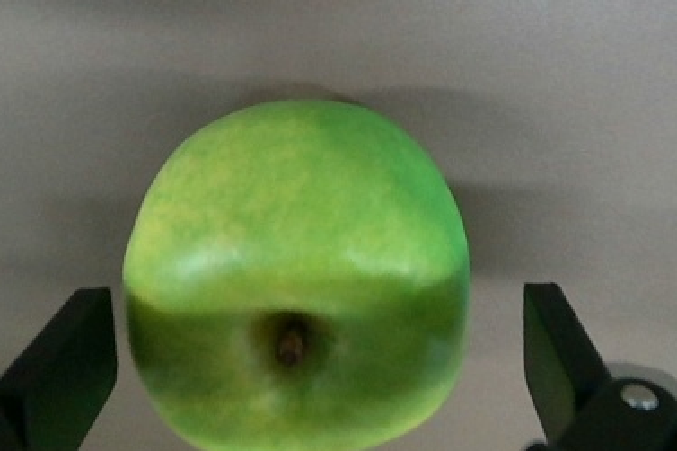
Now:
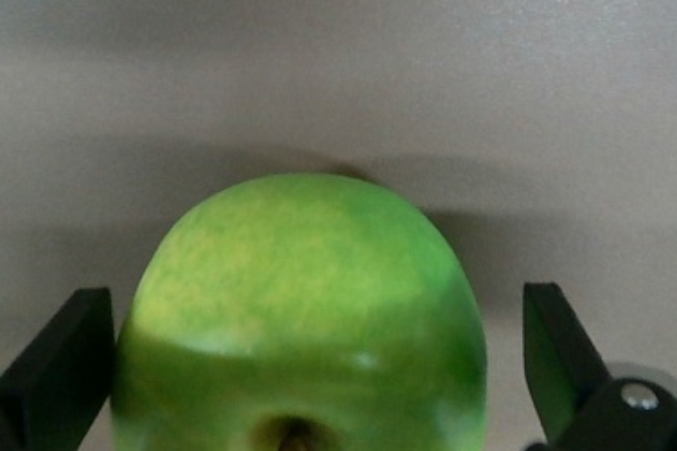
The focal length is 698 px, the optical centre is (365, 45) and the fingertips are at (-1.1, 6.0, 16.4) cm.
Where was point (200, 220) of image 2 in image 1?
[188, 147]
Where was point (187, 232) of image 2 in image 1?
[176, 159]
